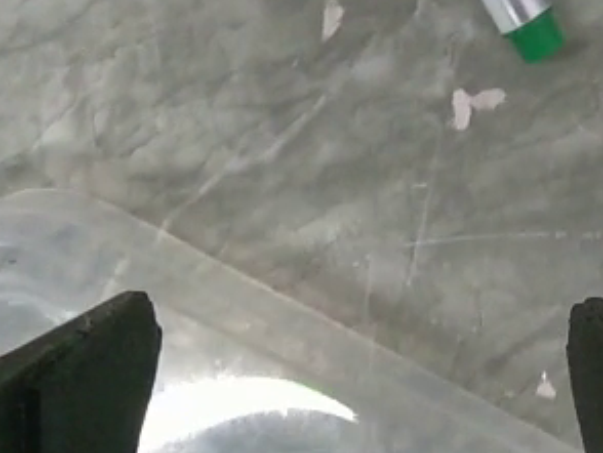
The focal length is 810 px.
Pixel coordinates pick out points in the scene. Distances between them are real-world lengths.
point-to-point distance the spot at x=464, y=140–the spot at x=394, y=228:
25 millimeters
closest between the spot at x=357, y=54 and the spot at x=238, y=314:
the spot at x=357, y=54
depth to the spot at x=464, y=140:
164 millimeters
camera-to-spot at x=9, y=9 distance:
174 millimeters
